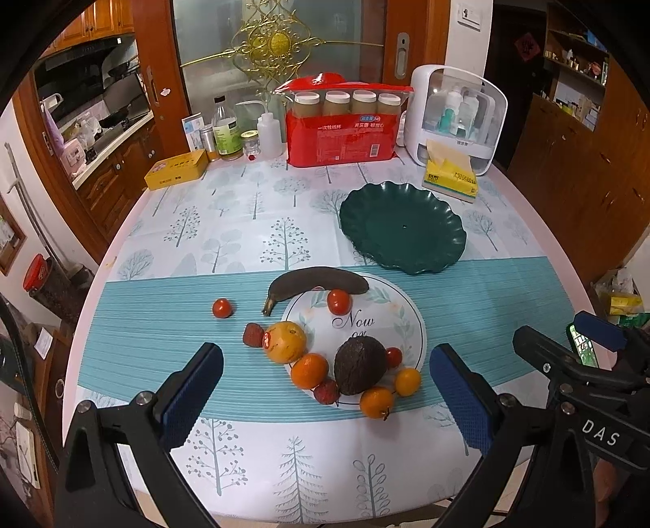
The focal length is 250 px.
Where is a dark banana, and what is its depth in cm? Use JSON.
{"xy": [317, 280], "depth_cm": 35.2}
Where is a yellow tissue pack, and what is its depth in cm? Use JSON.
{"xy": [449, 177], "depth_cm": 49.2}
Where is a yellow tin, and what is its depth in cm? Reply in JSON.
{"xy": [174, 168], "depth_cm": 55.1}
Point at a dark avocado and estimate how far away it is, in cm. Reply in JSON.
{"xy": [359, 364], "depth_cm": 25.8}
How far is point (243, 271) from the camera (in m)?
0.395
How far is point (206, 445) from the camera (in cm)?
23.3
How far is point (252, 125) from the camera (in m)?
0.606
